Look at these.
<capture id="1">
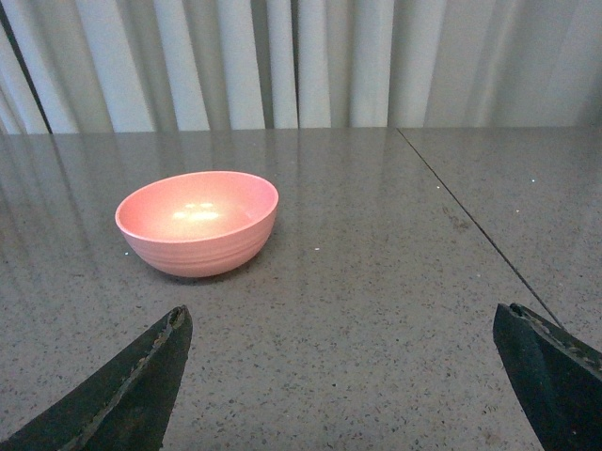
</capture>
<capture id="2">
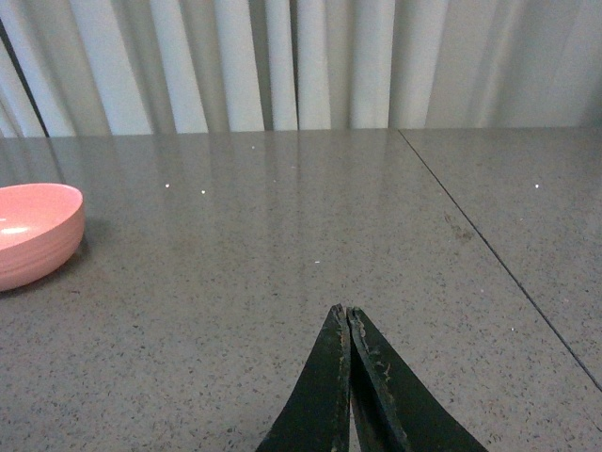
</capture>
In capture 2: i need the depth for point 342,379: about 0.071 meters
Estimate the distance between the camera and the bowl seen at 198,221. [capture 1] about 0.386 meters
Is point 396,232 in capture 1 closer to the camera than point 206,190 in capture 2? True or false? true
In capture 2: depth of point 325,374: about 0.072 meters
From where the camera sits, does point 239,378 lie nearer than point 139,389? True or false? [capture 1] false
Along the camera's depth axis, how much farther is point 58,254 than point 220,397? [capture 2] about 0.083 meters
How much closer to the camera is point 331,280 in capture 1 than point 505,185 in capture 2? 0.176 meters
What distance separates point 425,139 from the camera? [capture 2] about 0.656 meters
